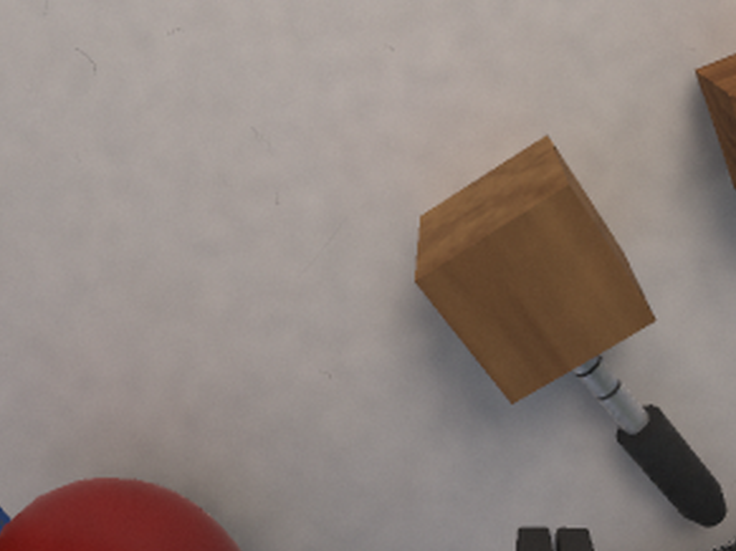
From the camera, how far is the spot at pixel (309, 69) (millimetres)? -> That's 145 mm.
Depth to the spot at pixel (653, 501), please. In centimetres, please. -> It's roughly 18.1 cm from the lens.
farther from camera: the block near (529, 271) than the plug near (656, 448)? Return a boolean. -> false
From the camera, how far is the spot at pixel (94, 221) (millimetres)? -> Around 162 mm.
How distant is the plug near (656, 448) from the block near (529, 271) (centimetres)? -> Just about 6.1 cm.
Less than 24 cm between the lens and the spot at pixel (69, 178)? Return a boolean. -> true
